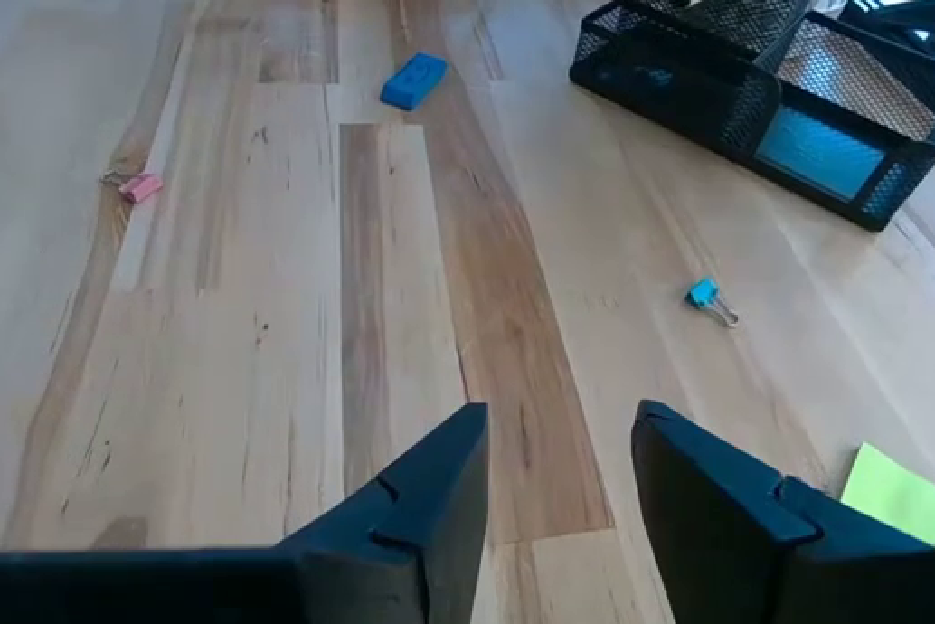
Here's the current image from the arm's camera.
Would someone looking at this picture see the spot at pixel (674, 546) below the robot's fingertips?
Yes.

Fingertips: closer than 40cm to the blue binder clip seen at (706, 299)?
Yes

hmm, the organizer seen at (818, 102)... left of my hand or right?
My answer: right.

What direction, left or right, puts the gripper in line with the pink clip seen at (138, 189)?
Easy: left.

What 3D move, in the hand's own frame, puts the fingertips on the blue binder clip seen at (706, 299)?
It's 7.4cm right, 2.5cm down and 15.5cm forward.

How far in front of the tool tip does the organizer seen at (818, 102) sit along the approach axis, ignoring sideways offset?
Approx. 31.3cm.

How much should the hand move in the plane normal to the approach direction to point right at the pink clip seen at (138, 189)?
Shift 17.9cm left and 2.1cm up.

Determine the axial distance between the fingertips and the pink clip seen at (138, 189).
About 17.1cm along the axis.

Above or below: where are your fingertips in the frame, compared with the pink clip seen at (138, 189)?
In the frame, the fingertips are below the pink clip seen at (138, 189).

